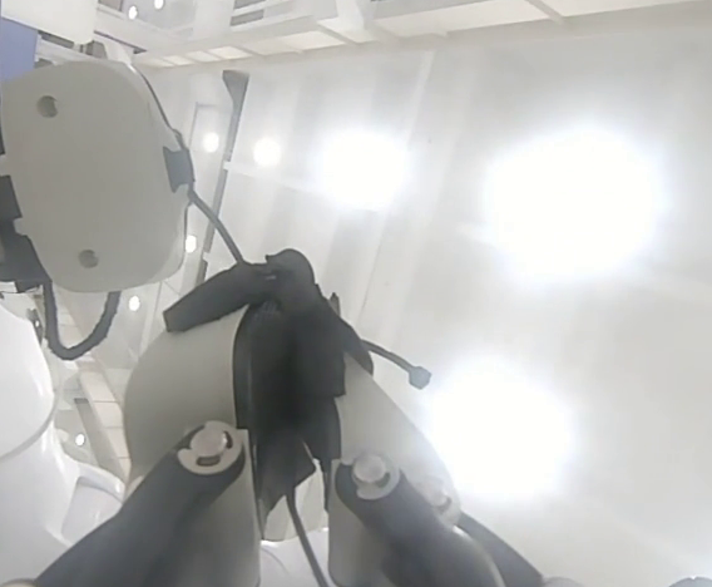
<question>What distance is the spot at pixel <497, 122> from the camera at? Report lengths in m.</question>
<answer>about 5.32 meters</answer>
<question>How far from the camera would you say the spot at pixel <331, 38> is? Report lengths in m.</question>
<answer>about 6.45 meters</answer>
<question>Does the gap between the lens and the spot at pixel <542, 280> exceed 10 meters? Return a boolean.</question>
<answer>false</answer>
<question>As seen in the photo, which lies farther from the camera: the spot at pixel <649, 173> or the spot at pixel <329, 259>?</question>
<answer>the spot at pixel <329, 259></answer>
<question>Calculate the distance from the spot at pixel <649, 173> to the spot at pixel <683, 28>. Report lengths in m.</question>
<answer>about 1.09 meters</answer>
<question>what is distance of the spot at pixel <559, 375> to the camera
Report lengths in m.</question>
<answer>about 4.69 meters</answer>
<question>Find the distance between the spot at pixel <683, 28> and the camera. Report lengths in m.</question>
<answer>about 4.59 meters</answer>
